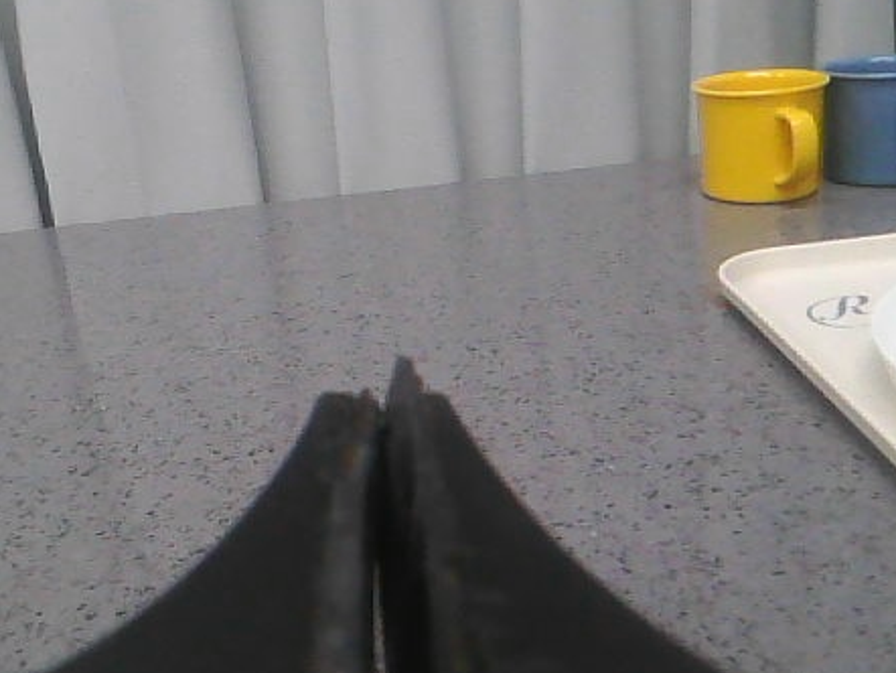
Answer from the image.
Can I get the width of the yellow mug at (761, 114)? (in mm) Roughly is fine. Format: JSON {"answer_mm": 69}
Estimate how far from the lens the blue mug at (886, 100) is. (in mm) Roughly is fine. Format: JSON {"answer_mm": 583}
